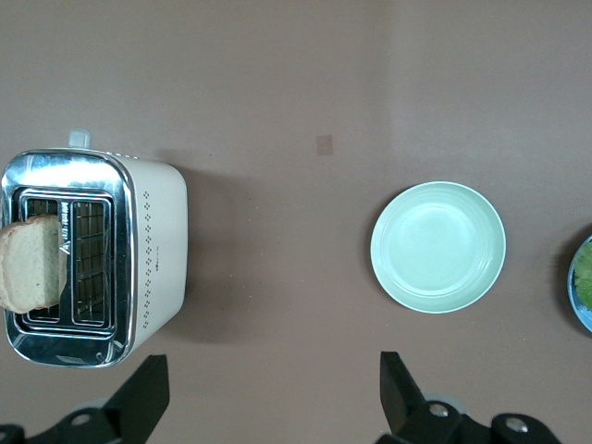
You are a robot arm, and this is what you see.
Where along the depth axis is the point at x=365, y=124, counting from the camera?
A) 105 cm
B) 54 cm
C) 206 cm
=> B) 54 cm
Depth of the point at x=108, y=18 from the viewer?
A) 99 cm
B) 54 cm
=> B) 54 cm
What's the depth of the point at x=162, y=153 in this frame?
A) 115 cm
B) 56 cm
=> B) 56 cm
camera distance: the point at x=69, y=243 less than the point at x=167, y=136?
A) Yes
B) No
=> A) Yes
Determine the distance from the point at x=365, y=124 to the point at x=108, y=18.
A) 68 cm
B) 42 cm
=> B) 42 cm
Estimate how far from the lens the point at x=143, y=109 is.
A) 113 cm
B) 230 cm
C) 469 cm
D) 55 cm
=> D) 55 cm
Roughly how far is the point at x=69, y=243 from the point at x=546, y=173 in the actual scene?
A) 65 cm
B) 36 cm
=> A) 65 cm
